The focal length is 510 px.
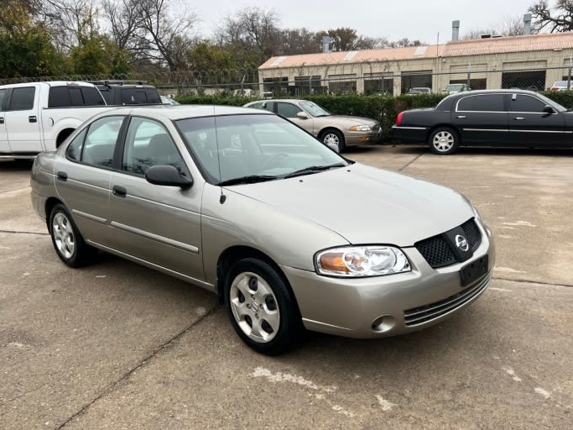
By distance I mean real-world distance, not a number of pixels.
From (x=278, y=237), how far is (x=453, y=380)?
51.3 inches

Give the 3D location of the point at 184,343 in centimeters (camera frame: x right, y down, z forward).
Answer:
(-69, 87, 348)

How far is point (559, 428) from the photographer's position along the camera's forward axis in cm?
249

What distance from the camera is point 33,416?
2.72 meters

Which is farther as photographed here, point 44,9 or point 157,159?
point 44,9

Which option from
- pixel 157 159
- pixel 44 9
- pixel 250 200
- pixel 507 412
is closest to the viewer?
pixel 507 412

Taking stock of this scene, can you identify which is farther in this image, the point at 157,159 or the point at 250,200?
the point at 157,159

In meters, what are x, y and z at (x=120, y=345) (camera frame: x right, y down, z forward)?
(-1.13, 0.88, 3.47)

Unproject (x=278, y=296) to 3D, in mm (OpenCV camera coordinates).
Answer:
(-44, 481, 3009)

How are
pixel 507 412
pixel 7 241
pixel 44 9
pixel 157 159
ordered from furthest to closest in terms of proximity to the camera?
pixel 44 9 → pixel 7 241 → pixel 157 159 → pixel 507 412

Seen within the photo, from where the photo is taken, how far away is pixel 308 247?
287 cm

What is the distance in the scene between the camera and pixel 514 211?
670 cm

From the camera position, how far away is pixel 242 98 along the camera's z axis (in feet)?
58.3

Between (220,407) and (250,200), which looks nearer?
(220,407)

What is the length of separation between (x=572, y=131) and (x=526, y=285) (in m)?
8.63

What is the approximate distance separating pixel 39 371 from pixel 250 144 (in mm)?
2165

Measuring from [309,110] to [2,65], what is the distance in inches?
844

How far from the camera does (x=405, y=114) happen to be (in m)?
13.1

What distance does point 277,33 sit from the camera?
2555 inches

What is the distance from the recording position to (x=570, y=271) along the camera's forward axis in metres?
4.53

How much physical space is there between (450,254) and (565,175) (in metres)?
7.38

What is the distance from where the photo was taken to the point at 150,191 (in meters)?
3.86

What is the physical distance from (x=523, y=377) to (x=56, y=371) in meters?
2.80
